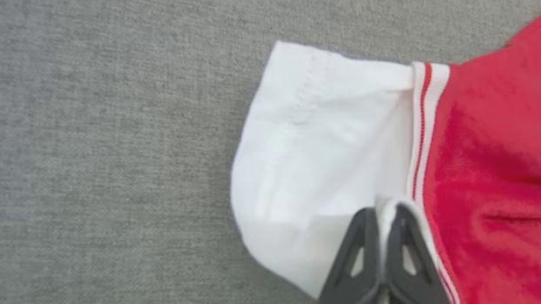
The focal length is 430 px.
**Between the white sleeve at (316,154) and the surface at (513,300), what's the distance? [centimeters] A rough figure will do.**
10 centimetres

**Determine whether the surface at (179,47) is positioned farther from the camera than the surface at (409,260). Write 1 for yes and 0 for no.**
1

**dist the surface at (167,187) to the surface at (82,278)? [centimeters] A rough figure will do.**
4 centimetres

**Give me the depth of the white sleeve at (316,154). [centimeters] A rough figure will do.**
15 centimetres

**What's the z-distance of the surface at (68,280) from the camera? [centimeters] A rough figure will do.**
13 centimetres

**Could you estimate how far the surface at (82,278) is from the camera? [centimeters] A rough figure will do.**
13 centimetres

